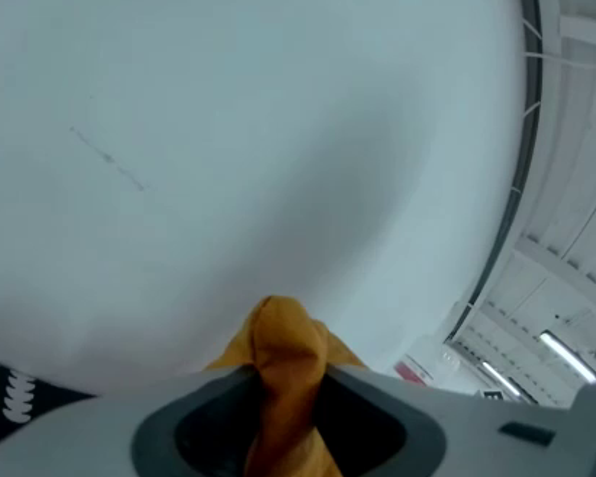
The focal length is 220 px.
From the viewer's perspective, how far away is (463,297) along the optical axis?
9.336 feet

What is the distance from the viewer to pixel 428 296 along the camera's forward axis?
3.438 ft

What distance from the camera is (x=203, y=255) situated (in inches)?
10.46

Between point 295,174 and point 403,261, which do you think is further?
point 403,261

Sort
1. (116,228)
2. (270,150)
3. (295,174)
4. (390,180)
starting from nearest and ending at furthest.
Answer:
(116,228) → (270,150) → (295,174) → (390,180)

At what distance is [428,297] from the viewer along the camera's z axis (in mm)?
1074

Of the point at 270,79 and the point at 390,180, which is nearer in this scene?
the point at 270,79

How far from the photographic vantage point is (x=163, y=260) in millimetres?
236

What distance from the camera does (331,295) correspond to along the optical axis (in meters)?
0.480

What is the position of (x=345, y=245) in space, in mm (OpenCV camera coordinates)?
(94, 14, 428)

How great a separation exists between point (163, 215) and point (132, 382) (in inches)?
12.19

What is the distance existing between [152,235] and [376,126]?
1.189ft

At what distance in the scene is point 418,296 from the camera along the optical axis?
93.3 cm

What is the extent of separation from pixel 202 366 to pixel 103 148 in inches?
14.86

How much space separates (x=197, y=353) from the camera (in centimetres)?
32.8

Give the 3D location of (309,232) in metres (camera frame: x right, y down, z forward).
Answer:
(0.019, -0.010, 0.356)

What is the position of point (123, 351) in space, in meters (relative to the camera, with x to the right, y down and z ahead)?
(-0.259, 0.165, 0.244)

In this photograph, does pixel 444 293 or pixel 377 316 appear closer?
pixel 377 316

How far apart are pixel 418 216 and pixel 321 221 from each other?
13.95 inches

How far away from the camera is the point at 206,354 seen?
0.340m

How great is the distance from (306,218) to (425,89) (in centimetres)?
36.1

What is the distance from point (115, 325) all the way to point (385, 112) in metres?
0.520

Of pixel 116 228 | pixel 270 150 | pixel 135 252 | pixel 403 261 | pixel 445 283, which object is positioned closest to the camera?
pixel 116 228
